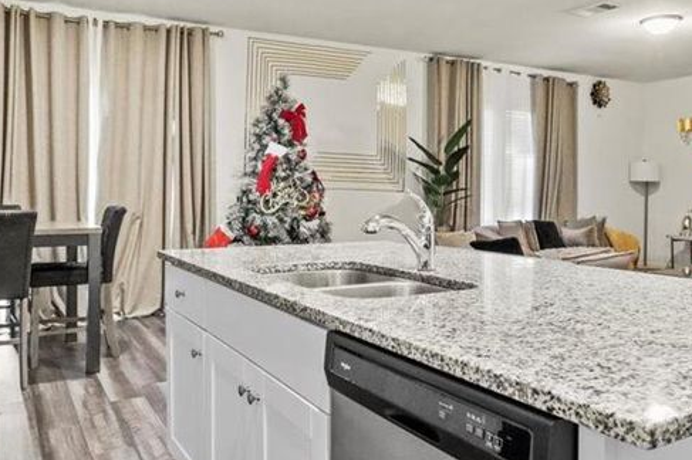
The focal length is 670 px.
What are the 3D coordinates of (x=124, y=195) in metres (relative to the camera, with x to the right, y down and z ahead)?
(-1.77, -0.29, 5.43)

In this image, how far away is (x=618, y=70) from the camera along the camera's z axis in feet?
25.0

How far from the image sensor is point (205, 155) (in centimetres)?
568

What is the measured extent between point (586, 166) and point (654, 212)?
3.98ft

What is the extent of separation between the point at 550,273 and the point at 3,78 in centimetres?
443

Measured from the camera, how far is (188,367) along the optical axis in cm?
227

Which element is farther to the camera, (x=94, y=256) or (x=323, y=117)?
(x=323, y=117)

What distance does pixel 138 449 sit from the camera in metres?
2.74

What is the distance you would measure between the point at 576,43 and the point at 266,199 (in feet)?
11.4

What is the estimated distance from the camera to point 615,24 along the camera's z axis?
5.48 m

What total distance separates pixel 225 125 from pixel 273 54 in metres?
0.82

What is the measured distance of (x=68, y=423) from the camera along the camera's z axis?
3.04 meters

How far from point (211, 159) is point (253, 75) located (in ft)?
2.95

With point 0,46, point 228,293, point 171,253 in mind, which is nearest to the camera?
point 228,293

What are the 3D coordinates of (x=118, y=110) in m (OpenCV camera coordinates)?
(-1.81, -0.97, 5.38)

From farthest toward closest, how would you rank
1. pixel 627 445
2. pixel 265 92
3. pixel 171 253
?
1. pixel 265 92
2. pixel 171 253
3. pixel 627 445

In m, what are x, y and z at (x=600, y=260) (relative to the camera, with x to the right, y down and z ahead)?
(2.47, 0.29, 6.41)

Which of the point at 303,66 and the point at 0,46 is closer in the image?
the point at 0,46

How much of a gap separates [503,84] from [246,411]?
21.0 feet

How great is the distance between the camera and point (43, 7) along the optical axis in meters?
5.09

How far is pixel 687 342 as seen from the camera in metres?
1.03

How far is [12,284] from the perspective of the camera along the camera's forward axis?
351 centimetres

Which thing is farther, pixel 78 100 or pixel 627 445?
pixel 78 100
